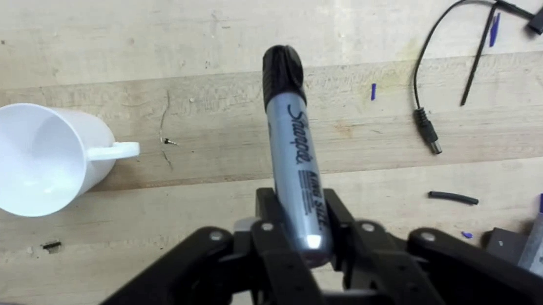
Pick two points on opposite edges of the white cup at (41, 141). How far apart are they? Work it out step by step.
Actual size ≈ 6.9 cm
Endpoints: (14, 104), (79, 195)
Apparent size = √((79 - 14)² + (195 - 104)²) = 112 px
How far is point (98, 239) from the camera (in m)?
0.323
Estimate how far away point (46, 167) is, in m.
0.301
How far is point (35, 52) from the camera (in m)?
0.296
